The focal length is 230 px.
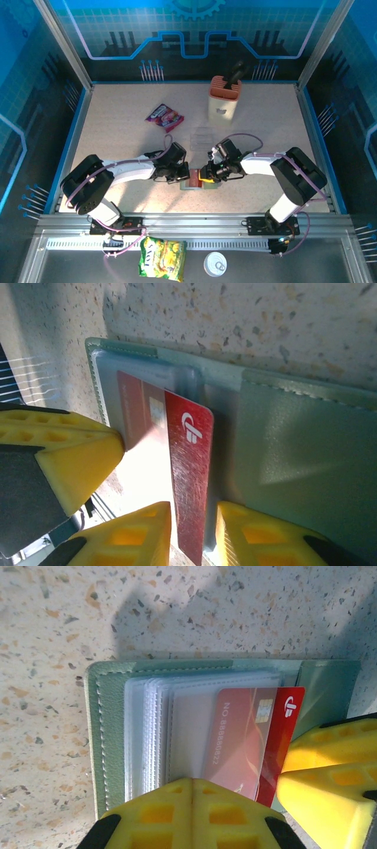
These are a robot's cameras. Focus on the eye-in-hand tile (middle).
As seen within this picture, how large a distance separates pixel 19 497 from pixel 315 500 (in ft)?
0.36

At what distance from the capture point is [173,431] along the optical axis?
8.4 cm

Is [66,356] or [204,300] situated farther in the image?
[66,356]

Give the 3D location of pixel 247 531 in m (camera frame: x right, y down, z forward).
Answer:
(0.018, 0.032, 0.070)

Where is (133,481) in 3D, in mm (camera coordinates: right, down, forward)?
(-34, 33, 139)

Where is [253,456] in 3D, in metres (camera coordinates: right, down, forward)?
(0.021, 0.009, 0.074)

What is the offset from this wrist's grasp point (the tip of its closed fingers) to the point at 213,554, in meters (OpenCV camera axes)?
(0.011, 0.030, 0.022)

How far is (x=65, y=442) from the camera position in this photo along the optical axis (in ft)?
0.33

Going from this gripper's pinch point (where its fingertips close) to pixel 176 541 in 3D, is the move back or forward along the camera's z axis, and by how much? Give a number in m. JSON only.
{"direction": "forward", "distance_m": 0.028}

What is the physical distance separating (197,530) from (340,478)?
0.06m

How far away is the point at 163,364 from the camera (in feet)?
0.27

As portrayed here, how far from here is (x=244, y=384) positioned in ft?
0.23

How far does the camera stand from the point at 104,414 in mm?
130

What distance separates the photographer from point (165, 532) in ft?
0.24

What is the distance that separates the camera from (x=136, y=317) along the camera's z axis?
9.7 centimetres

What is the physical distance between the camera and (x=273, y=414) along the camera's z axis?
0.214 ft

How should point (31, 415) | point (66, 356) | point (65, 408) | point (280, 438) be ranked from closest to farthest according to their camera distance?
point (280, 438), point (31, 415), point (66, 356), point (65, 408)

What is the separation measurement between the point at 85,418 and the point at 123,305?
63mm

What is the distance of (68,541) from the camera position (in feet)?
0.20

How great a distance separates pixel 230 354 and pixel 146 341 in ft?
0.15

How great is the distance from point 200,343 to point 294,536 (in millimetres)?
64

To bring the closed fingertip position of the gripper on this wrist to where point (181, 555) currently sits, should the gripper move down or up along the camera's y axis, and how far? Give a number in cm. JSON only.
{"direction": "down", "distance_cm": 5.1}

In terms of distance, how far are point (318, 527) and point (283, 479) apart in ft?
0.05

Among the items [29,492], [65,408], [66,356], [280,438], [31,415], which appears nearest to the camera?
[280,438]

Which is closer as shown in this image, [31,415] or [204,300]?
[204,300]

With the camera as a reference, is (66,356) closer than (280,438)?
No

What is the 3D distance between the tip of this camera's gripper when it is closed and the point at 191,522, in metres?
0.008
